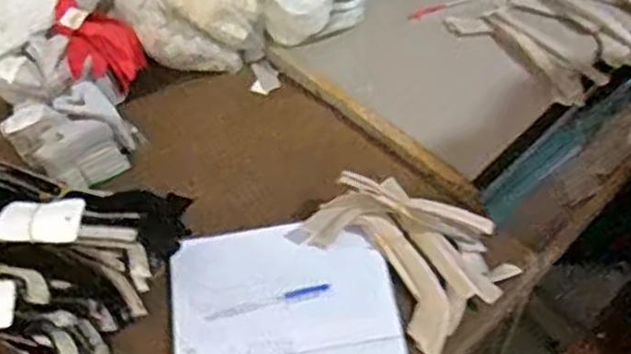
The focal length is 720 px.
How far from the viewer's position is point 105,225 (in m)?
0.769

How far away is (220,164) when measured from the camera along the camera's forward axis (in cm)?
94.1

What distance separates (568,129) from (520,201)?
0.117 meters

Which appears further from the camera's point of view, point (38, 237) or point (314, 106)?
point (314, 106)

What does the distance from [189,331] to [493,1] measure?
63.7cm

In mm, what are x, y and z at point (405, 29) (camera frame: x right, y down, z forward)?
(129, -209, 1035)

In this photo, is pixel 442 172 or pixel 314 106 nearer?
pixel 442 172

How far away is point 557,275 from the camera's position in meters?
1.028

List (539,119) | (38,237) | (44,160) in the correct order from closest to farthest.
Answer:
(38,237), (44,160), (539,119)

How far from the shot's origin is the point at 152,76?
3.207 feet

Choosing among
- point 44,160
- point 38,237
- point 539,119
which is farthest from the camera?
point 539,119

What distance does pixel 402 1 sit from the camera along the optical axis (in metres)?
1.045

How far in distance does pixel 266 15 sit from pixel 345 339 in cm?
46.3

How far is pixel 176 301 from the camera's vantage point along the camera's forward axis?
80.9 cm

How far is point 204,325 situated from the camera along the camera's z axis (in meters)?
0.789

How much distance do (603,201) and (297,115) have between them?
447 millimetres

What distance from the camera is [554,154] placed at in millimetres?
982

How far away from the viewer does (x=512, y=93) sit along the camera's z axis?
38.48 inches

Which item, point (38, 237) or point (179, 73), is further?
point (179, 73)

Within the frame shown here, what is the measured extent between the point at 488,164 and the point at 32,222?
1.930ft

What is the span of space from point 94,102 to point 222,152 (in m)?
0.167

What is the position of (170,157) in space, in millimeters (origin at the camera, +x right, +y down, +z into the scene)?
(-185, -24, 933)

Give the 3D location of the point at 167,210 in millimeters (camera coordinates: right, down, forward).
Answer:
(-168, 39, 820)
